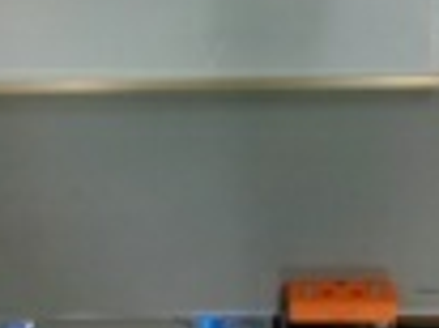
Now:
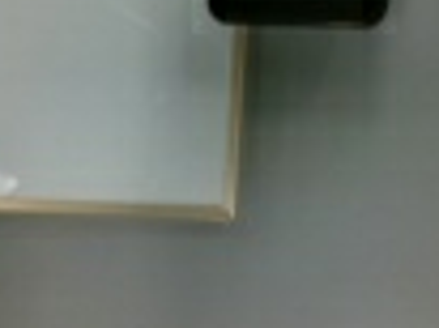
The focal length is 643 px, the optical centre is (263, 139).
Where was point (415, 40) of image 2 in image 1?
out of view
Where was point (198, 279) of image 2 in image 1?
[410, 147]
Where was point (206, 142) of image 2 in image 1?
[435, 17]
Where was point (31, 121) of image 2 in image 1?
[288, 9]
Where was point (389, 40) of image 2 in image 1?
out of view
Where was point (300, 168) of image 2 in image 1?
out of view
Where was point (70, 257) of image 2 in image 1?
[302, 133]
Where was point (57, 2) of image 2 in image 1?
out of view
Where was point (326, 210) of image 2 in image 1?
out of view
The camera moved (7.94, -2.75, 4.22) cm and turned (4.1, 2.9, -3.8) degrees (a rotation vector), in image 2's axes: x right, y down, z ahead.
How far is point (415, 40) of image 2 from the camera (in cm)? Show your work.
Same point in image 1: out of view, so can't triangulate
Depth ≈ 22.2 cm
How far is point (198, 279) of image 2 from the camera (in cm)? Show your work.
Same point in image 1: (410, 147)
Lens distortion: small
With the camera's turn undone = (410, 147) rotated by (-4.1, -2.9, 3.8) degrees = (374, 201)
Disparity in x = 374 - 198 = 176 px
Pixels from centre = 374 - 263 = 111 px
Depth = (focal length * move right - pixels from centre * move ahead) / disparity = (643 * 7.94 - 111 * 4.22) / 176 = (5105.42 - 468.42) / 176 = 4637 / 176 = 26.3 cm
